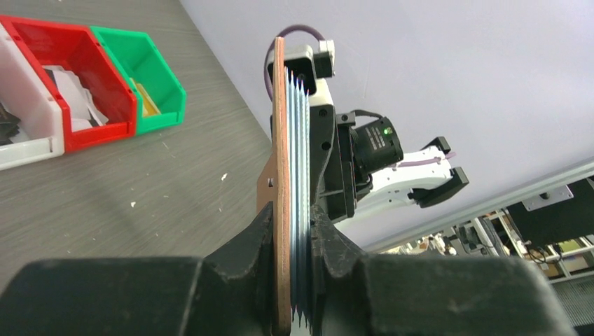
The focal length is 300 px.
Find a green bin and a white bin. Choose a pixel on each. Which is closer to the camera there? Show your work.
Green bin: at (129, 45), depth ≈ 56.7 cm
White bin: at (27, 101), depth ≈ 38.6 cm
Depths: 38.6 < 56.7
Closer to the camera: white bin
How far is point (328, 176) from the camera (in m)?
0.259
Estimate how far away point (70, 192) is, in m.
0.422
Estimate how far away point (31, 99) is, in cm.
38.3
